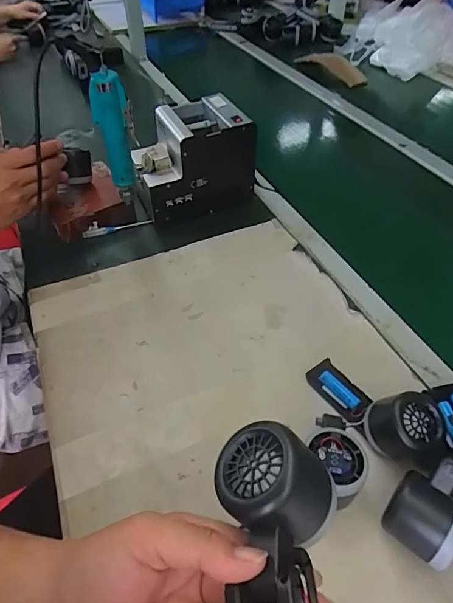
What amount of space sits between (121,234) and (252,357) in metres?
0.326

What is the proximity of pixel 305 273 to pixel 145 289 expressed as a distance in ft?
0.760

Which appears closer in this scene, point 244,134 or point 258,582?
point 258,582

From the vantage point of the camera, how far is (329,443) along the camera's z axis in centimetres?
40.6

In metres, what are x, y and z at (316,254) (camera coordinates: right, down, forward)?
(0.137, -0.073, 0.655)

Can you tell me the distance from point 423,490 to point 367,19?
1.389 m

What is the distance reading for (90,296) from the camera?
592mm

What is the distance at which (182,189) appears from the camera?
665 mm

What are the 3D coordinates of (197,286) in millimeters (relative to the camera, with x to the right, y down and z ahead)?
(-42, -22, 606)

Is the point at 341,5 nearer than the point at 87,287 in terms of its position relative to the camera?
No

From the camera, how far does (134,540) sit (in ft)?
0.745

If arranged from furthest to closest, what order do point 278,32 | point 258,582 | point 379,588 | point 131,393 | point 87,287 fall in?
point 278,32 → point 87,287 → point 131,393 → point 379,588 → point 258,582

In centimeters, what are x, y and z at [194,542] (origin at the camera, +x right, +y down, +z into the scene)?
(-1.7, 12.3, 22.4)

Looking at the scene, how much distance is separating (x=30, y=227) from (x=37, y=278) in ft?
0.392

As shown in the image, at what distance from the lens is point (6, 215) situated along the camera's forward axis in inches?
22.04

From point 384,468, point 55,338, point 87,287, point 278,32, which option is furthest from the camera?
point 278,32

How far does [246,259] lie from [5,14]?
53.30 inches

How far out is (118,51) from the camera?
126.2 cm

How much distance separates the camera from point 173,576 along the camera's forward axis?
26.1cm

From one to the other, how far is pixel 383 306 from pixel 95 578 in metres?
0.471

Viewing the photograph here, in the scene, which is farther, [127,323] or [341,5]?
[341,5]

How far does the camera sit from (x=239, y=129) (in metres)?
0.630

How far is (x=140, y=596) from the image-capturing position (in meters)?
0.224
